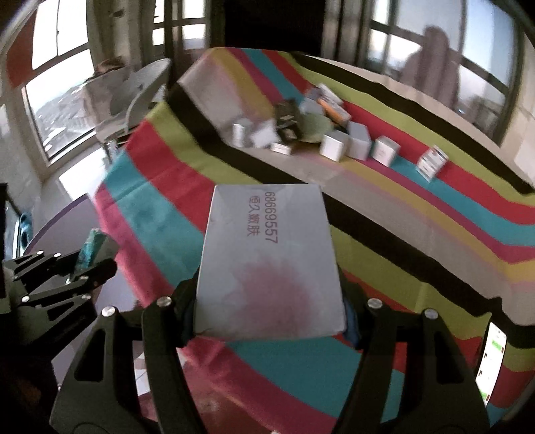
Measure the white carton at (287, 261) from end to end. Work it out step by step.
Real span ≈ 6.9 cm
Opposite edges: (200, 263), (336, 261)
Apparent span = sqrt((336 - 200)^2 + (263 - 261)^2) = 136 px
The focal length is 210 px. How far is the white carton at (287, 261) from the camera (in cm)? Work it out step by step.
Depth = focal length * real span / apparent span = 210 * 6.9 / 136 = 10.7 cm
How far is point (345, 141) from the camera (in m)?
0.316
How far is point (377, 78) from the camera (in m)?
0.360
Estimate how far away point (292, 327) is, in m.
0.080
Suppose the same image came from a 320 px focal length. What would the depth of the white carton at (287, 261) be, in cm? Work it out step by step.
Depth = focal length * real span / apparent span = 320 * 6.9 / 136 = 16.2 cm
